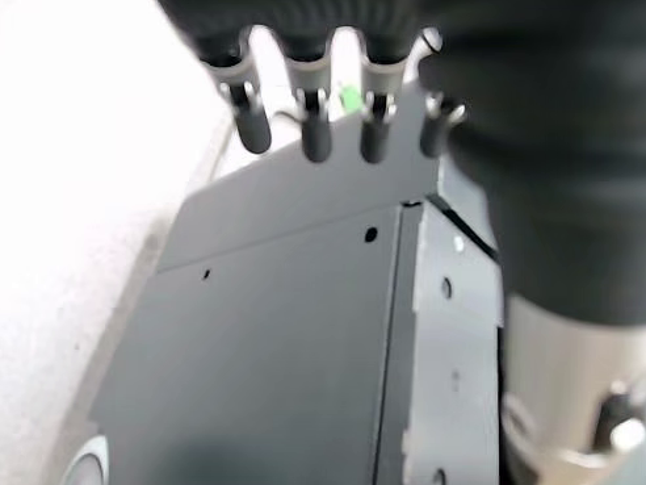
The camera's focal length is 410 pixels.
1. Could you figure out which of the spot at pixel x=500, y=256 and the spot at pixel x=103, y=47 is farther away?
The spot at pixel x=103, y=47
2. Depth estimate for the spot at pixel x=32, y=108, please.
21.1 inches
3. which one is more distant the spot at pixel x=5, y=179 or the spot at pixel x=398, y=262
The spot at pixel x=5, y=179
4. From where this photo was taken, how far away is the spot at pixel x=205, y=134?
27.7 inches
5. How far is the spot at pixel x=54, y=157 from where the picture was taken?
21.1 inches
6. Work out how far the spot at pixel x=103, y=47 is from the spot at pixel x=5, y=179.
9.4 inches
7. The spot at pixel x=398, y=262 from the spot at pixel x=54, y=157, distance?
19.4 inches
